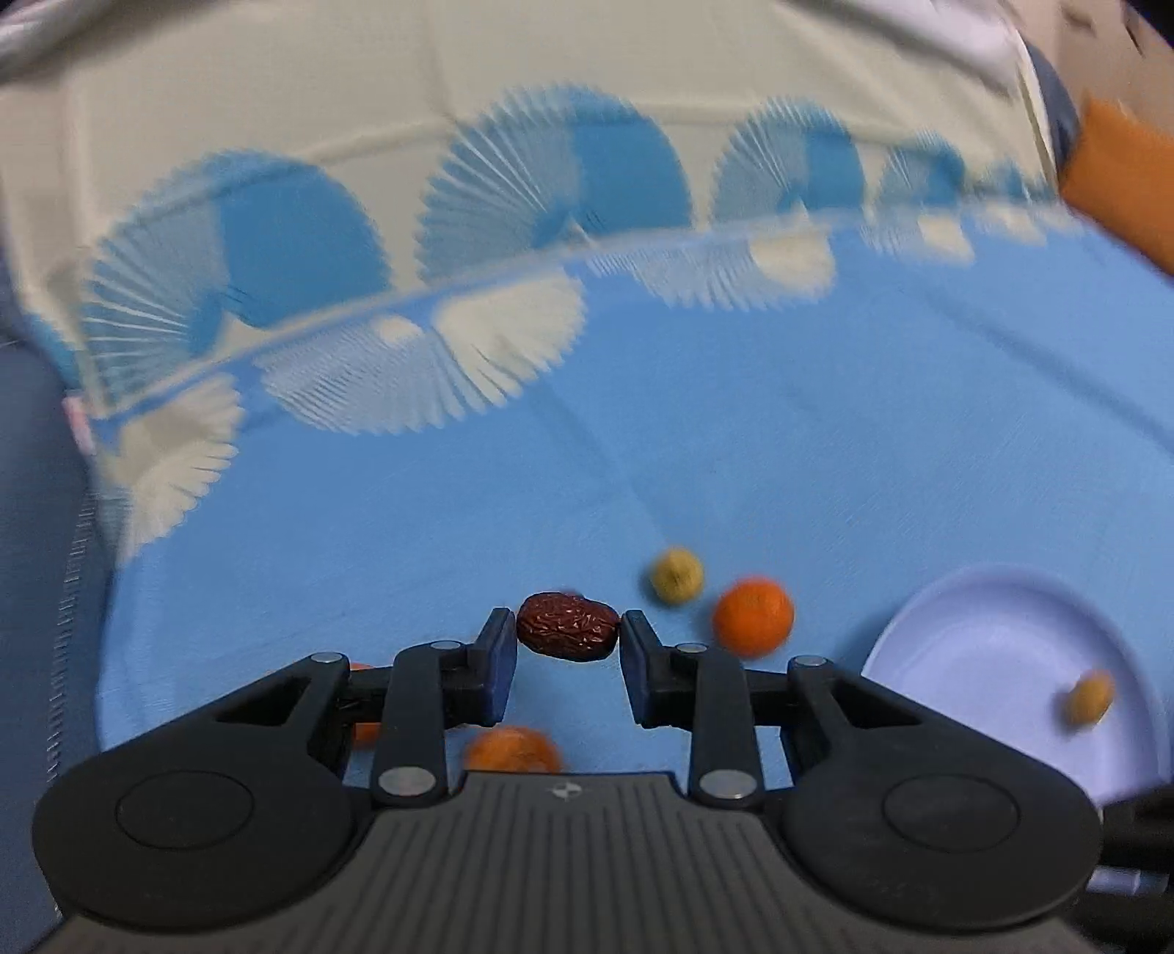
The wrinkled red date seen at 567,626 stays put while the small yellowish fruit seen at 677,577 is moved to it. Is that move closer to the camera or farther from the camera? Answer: Closer.
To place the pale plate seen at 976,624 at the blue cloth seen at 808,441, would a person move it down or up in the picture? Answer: Up.
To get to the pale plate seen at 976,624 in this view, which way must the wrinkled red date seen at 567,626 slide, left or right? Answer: Right.
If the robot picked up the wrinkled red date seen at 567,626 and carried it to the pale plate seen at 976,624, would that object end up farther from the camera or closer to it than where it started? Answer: Farther.
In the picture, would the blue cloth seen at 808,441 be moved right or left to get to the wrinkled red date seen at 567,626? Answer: Left.
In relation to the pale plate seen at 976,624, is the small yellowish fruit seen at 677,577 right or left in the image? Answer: Left.
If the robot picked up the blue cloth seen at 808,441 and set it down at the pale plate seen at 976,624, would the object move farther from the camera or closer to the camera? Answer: Closer.
